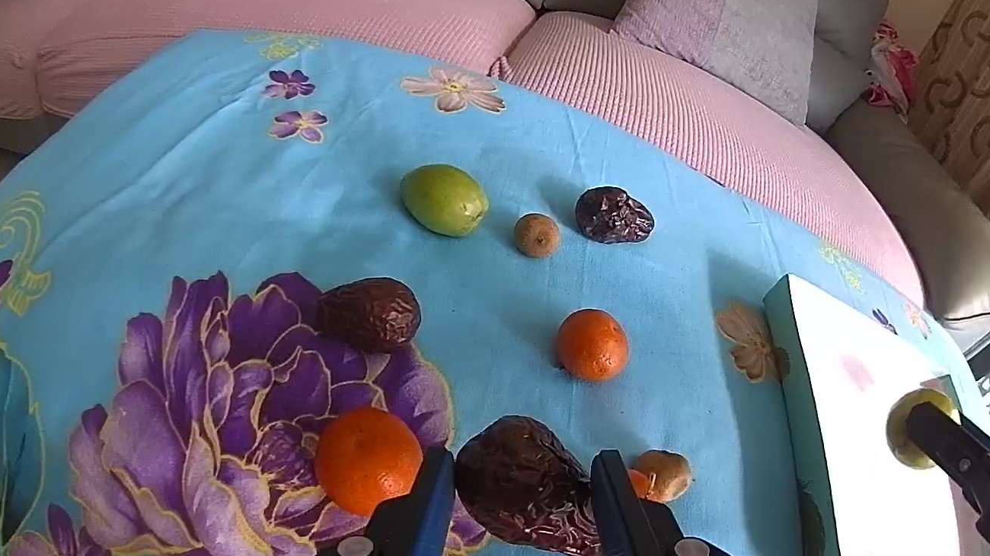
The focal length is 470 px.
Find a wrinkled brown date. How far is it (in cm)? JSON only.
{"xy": [519, 483], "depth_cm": 10.9}
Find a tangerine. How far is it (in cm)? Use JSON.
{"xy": [367, 455], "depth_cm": 14.5}
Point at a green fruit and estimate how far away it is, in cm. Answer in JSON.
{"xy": [443, 198], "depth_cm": 23.8}
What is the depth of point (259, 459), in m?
0.151
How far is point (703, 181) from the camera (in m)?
0.398
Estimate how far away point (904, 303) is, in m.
0.452
